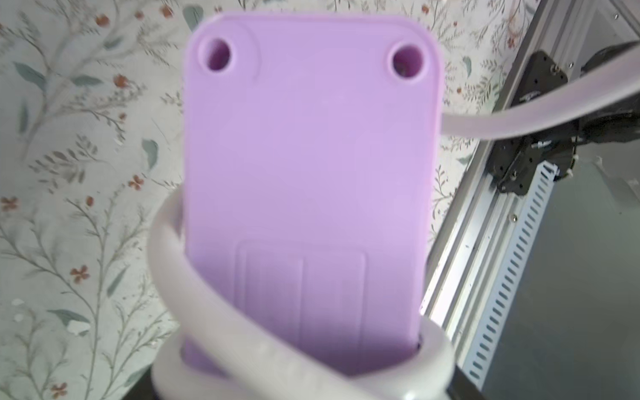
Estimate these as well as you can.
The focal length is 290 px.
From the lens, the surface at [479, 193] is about 378 millimetres away.
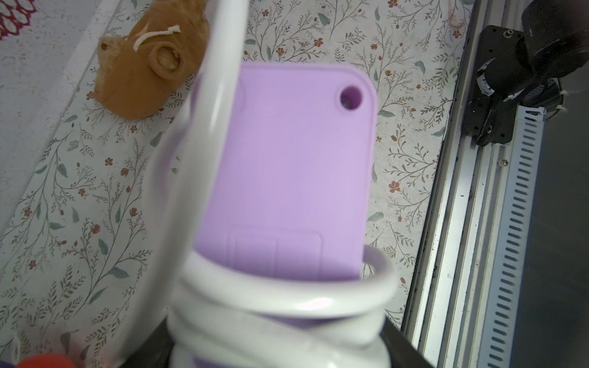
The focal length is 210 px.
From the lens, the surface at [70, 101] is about 418 millimetres away.
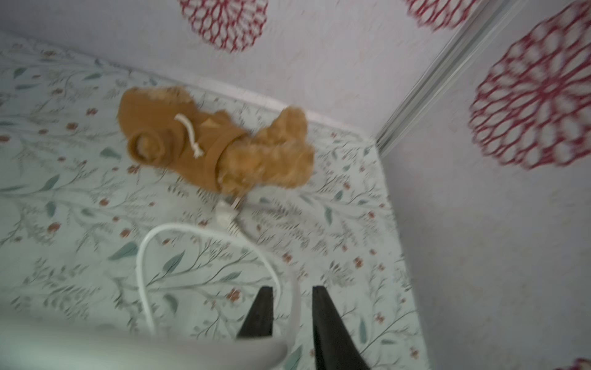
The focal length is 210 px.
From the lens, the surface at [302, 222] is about 369 millimetres away.
